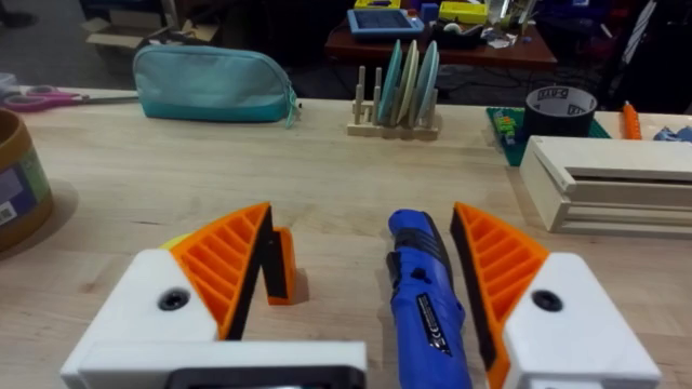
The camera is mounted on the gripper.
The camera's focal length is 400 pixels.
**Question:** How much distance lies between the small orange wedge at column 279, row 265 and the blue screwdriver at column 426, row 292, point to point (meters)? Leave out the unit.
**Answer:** 0.115

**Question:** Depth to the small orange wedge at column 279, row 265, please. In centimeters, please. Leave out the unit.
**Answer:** 30.7

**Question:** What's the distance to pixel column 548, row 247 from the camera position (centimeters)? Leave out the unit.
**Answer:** 40.1

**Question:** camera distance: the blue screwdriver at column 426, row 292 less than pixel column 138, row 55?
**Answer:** yes

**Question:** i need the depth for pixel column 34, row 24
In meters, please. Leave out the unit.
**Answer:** 3.763

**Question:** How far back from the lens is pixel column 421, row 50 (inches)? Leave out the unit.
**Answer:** 46.3

